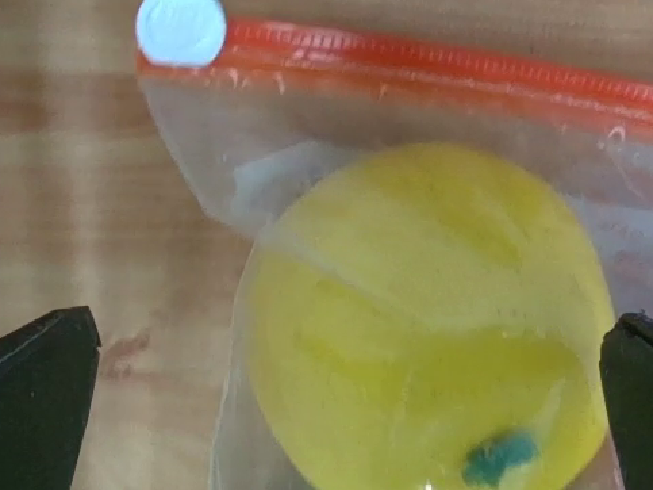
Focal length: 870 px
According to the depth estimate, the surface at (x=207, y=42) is 0.208 meters from the camera.
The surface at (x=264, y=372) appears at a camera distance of 0.193 meters.
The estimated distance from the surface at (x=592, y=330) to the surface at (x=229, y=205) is 0.092 meters.
